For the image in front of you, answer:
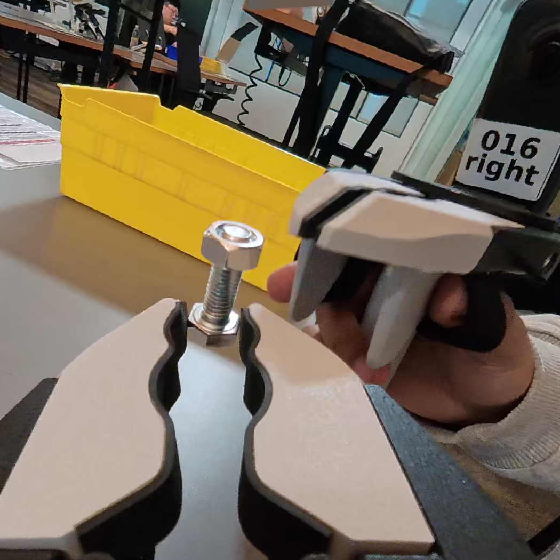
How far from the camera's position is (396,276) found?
0.478 ft

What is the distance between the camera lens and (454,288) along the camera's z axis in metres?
0.164

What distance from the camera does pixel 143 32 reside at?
4.049m

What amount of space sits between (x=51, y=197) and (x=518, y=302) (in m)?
2.069

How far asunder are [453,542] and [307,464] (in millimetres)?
24

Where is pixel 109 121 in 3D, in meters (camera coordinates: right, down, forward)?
(-0.161, -0.143, 0.399)

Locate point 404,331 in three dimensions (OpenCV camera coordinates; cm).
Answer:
(4.2, 2.0, 15.9)

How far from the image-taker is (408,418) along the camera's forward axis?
86mm

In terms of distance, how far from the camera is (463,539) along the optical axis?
6.3 centimetres

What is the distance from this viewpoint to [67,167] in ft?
1.406

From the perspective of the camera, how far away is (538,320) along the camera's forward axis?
33.2 centimetres

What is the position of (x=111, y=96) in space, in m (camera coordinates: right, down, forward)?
(-0.189, -0.198, 0.481)

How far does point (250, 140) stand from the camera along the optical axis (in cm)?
57.2

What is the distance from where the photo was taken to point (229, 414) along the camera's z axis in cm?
25.5
